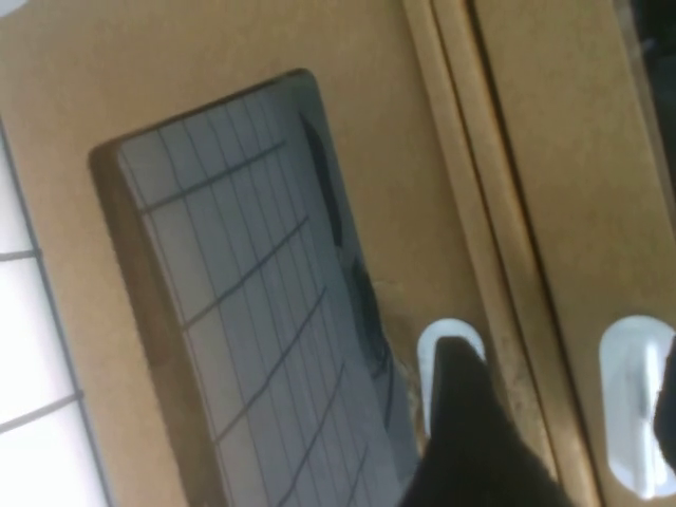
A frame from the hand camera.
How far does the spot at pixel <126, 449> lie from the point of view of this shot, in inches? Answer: About 7.9 inches.
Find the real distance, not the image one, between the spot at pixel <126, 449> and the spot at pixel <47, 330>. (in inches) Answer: ~1.9 inches
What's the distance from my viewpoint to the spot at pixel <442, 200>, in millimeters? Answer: The camera is 153 millimeters from the spot at pixel <442, 200>.
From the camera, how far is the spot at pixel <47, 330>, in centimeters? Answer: Roughly 21.0 centimeters.
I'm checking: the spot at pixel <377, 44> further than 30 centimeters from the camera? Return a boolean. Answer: false
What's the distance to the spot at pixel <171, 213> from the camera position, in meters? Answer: Roughly 0.191 meters from the viewpoint.
